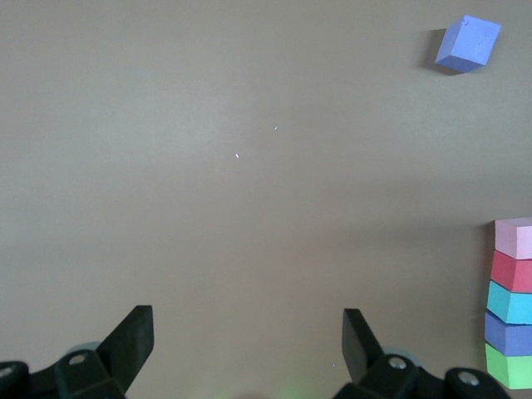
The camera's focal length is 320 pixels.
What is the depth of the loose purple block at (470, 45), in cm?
49.6
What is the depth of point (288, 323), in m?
0.667
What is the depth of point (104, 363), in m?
0.113
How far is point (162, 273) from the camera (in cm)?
66.2
